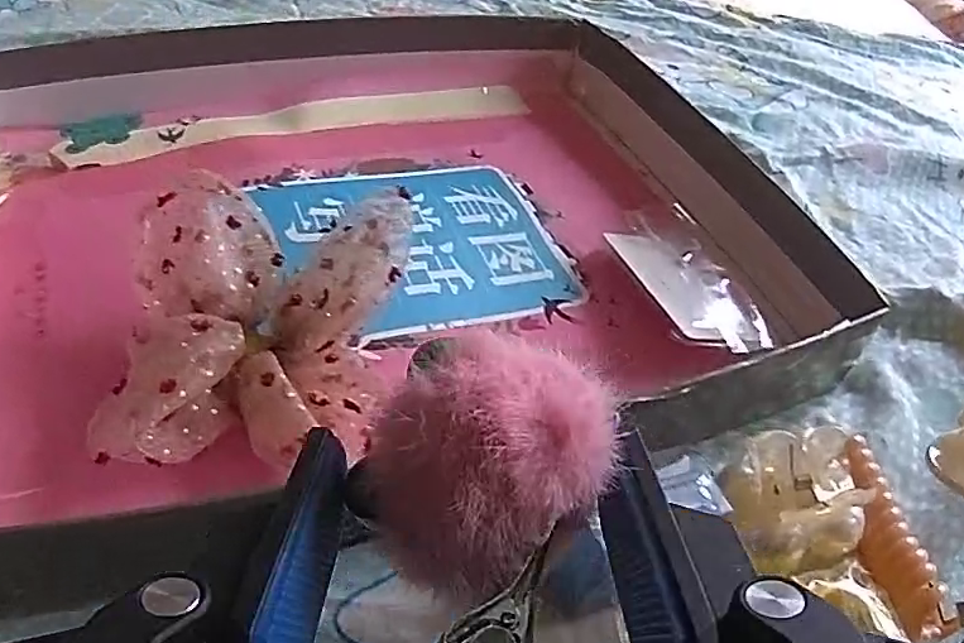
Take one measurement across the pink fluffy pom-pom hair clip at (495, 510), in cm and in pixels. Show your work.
Real span ~ 3.1 cm
Endpoints: (366, 457), (567, 541)
Span in the image = sqrt((567 - 366)**2 + (541 - 457)**2) = 218 px
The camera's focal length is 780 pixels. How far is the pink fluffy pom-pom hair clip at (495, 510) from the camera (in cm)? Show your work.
Depth = focal length * real span / span in the image = 780 * 3.1 / 218 = 11.1 cm
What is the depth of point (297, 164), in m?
0.305
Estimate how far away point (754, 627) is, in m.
0.072
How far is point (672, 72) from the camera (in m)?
0.445
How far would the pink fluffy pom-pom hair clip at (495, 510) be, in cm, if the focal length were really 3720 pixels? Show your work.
Depth = focal length * real span / span in the image = 3720 * 3.1 / 218 = 52.9 cm
